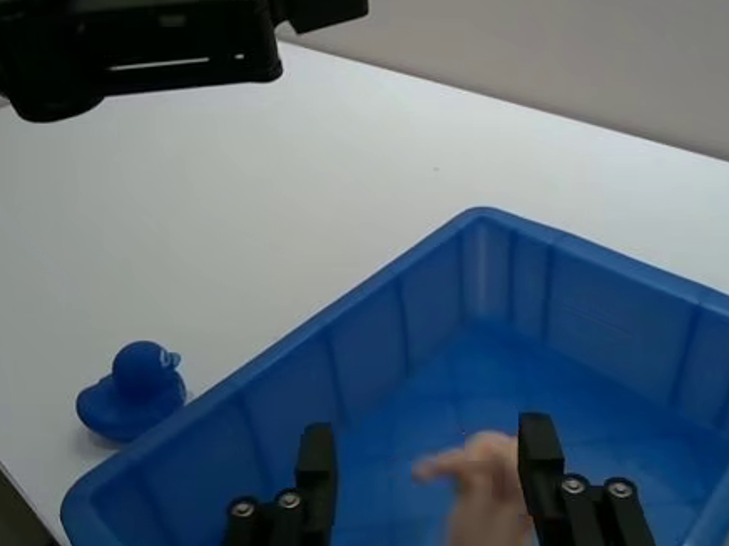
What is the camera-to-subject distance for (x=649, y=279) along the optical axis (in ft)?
0.95

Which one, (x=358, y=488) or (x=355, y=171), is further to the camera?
(x=355, y=171)

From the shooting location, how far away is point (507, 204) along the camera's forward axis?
481 mm

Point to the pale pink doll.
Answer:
(484, 518)

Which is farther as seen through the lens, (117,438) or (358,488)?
(117,438)

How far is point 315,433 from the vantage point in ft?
0.54

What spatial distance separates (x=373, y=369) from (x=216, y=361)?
0.11 m

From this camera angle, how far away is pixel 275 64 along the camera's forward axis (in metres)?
0.14

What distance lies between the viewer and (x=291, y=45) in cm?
77.2

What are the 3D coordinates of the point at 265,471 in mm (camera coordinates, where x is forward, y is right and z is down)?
(294, -44, 88)

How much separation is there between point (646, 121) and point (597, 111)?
0.145ft

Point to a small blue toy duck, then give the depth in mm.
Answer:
(131, 388), 334 mm

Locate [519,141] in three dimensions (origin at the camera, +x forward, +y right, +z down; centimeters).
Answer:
(55.2, 13.1, -11.2)

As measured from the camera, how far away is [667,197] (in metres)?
0.46

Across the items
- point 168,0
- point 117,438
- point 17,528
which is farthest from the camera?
point 17,528

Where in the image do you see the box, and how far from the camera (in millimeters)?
[378,324], 316 millimeters

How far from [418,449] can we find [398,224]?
0.20 meters

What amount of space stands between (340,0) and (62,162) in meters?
0.53

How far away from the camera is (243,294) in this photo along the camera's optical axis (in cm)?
43.6

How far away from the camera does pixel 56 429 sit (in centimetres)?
36.0
